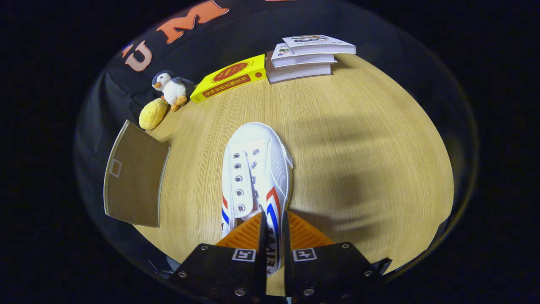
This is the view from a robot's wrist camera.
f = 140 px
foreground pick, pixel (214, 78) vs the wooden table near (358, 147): The wooden table near (358, 147)
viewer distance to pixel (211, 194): 202 mm
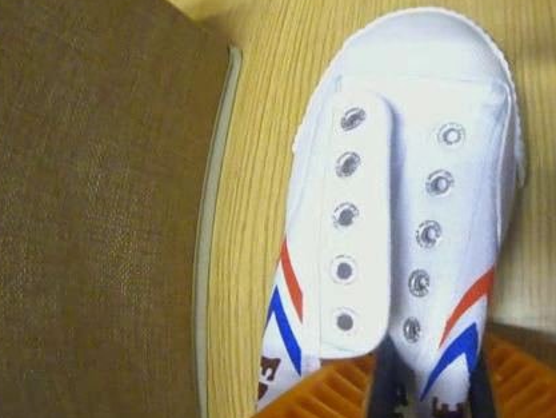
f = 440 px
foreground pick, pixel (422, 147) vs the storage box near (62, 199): Pixel (422, 147)
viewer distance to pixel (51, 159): 154 mm
